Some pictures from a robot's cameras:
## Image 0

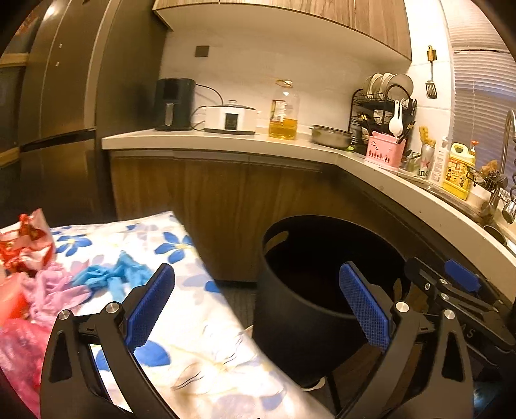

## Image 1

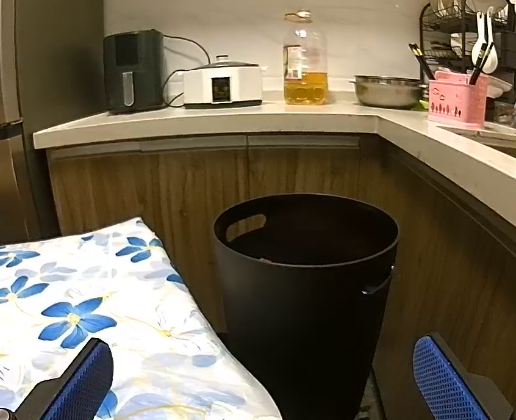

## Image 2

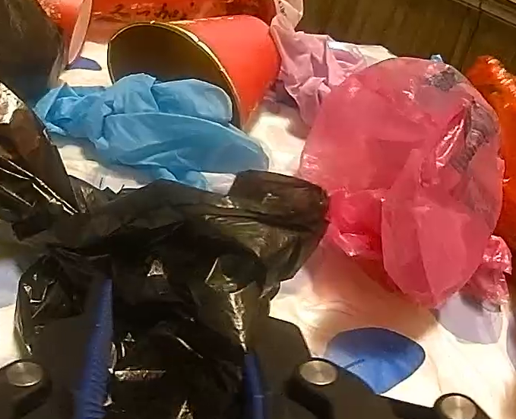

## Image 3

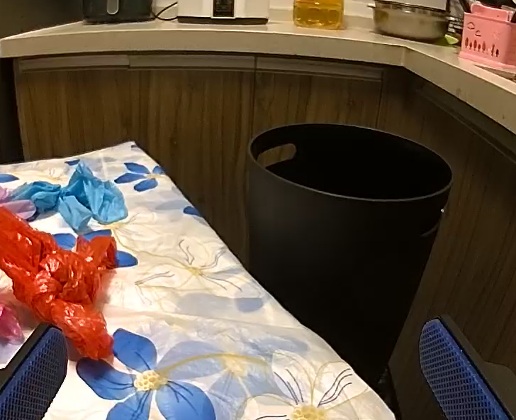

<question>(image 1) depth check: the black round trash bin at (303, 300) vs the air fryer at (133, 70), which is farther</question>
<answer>The air fryer.</answer>
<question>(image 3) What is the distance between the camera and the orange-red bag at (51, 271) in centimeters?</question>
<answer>About 28.1 centimeters.</answer>
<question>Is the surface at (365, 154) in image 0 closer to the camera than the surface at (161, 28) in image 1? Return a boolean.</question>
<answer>True</answer>
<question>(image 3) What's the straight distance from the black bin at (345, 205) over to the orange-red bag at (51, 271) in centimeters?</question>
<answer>About 23.9 centimeters.</answer>
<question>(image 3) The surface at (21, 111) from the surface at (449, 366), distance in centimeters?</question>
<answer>About 114.8 centimeters.</answer>
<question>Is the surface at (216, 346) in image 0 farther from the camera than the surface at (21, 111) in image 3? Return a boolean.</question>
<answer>False</answer>
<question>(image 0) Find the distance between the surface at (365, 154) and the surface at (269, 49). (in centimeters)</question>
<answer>About 92.0 centimeters.</answer>
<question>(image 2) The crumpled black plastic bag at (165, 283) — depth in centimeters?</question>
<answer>About 10.5 centimeters.</answer>
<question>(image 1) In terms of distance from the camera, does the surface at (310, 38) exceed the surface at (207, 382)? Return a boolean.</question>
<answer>True</answer>
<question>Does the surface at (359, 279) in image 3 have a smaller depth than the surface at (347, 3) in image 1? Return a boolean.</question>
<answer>True</answer>
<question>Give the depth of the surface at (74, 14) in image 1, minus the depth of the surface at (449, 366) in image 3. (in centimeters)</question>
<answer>102.0 centimeters.</answer>
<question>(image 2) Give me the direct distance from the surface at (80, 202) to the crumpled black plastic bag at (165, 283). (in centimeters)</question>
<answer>About 4.4 centimeters.</answer>
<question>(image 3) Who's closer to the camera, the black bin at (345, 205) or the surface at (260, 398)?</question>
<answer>The surface at (260, 398).</answer>
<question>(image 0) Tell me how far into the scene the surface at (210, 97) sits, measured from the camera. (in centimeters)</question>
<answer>About 108.9 centimeters.</answer>
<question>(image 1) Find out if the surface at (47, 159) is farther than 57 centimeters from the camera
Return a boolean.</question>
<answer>True</answer>
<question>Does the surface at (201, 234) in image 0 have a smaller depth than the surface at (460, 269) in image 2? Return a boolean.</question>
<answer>False</answer>
